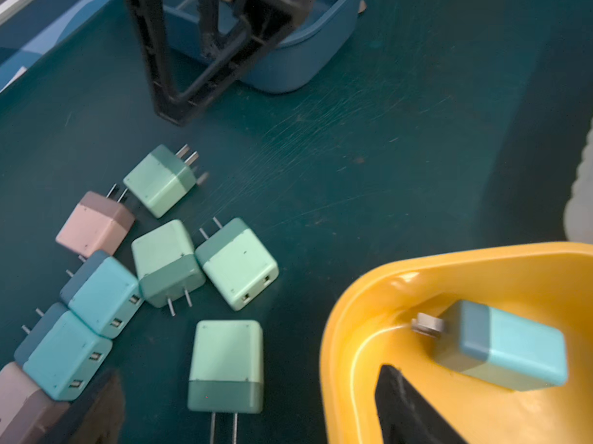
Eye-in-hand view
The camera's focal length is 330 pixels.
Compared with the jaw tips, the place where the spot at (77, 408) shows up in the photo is lower.
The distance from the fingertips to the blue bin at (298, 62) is 9.4 inches.
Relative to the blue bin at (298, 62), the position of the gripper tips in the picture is lower.
